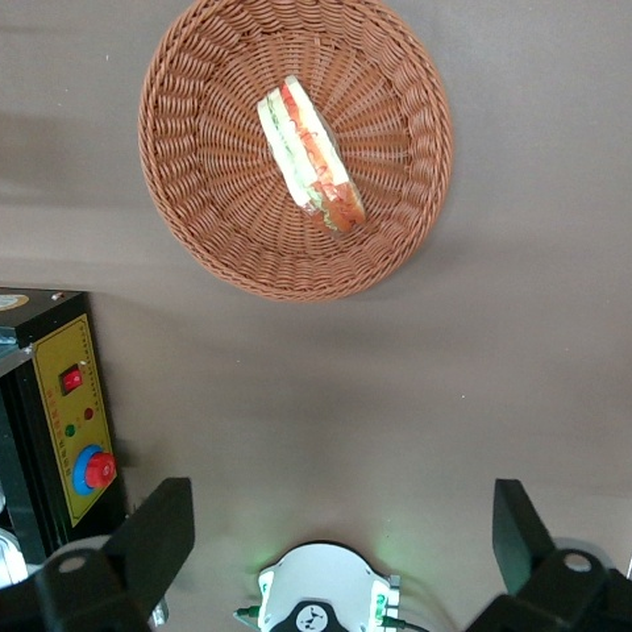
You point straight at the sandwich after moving five centimetres to the left and fifteen centimetres up.
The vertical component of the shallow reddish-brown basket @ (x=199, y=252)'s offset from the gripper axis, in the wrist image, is six centimetres up.
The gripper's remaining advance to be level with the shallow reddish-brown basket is thirty-seven centimetres.
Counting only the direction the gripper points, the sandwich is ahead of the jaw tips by thirty centimetres.
